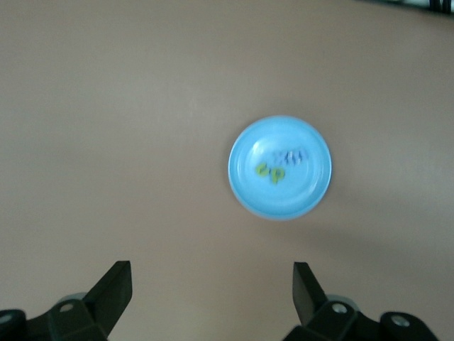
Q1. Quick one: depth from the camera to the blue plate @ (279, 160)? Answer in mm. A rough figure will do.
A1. 552 millimetres

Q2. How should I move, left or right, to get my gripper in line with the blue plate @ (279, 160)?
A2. Right

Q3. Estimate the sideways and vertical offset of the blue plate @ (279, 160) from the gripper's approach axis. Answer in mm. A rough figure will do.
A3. 111 millimetres to the right, then 55 millimetres up

